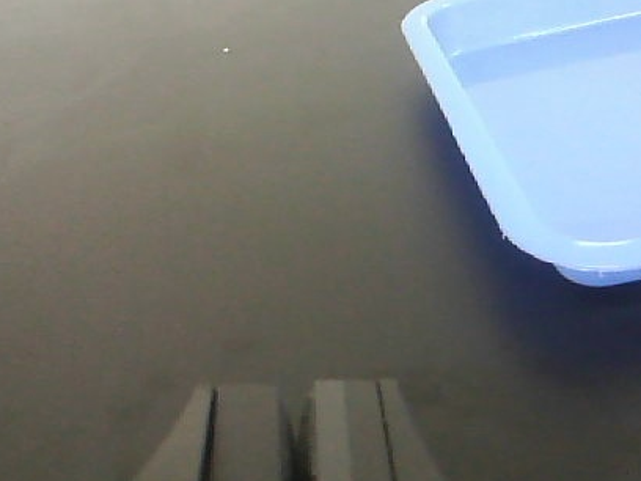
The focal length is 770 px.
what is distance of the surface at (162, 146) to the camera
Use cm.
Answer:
44.0 cm.
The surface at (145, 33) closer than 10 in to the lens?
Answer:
no
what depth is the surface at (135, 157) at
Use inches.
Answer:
About 17.1 in.
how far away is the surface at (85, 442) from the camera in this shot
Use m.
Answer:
0.274 m.
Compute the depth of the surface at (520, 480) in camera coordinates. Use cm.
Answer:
Approximately 23.6 cm.
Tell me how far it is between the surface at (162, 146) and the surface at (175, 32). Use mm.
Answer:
They're about 175 mm apart.
